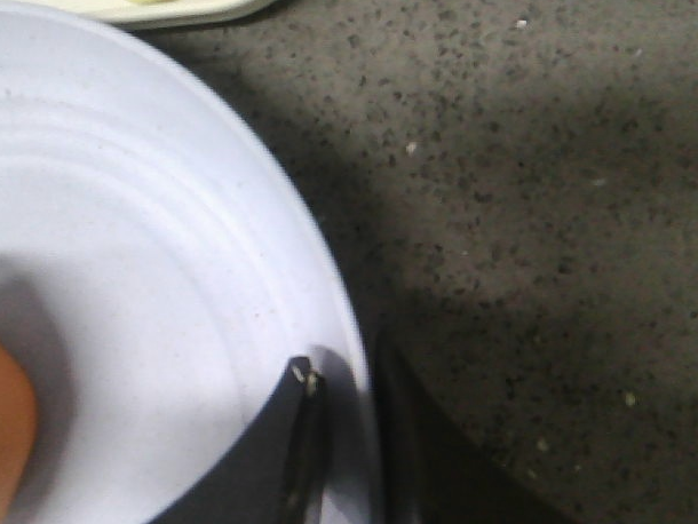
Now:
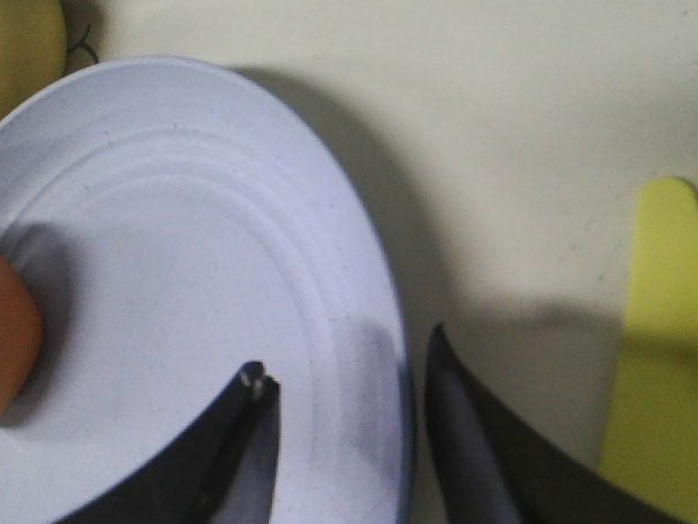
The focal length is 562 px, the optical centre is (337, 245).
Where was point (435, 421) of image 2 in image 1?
on the gripper
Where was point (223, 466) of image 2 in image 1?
on the gripper
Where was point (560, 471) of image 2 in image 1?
on the gripper
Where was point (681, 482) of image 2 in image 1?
out of view
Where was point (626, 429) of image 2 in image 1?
out of view
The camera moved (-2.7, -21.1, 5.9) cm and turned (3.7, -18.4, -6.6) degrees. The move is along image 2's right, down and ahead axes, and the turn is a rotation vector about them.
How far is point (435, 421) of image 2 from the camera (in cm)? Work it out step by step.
Match in image 1: it moves with the camera, so can't triangulate
Depth by eye ≈ 10.7 cm
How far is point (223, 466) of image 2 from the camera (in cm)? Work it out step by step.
Match in image 1: it moves with the camera, so can't triangulate
Depth by eye ≈ 7.8 cm
